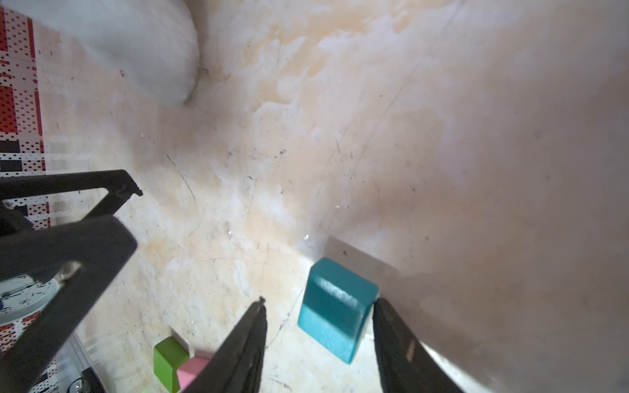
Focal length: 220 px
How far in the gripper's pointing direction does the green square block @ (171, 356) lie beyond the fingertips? 1.9 in
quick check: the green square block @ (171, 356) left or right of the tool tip left
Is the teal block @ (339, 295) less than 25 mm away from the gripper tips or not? yes
